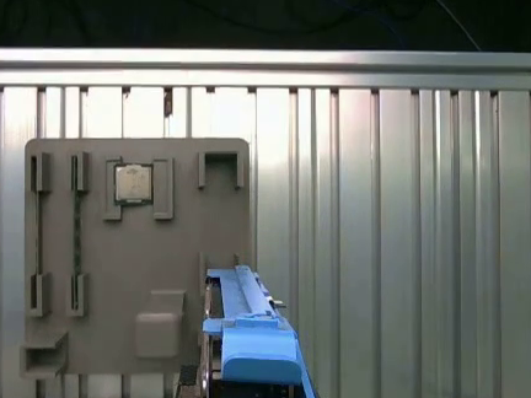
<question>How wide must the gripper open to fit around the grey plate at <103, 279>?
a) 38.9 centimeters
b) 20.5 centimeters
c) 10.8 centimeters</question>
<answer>b</answer>
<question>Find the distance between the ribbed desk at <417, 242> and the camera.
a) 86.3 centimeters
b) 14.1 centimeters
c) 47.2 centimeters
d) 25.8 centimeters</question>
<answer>c</answer>
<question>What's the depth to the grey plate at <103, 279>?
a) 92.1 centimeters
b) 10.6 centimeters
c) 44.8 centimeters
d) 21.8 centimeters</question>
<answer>c</answer>
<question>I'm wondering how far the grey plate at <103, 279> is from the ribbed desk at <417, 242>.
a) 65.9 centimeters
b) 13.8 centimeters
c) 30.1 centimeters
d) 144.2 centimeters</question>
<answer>c</answer>
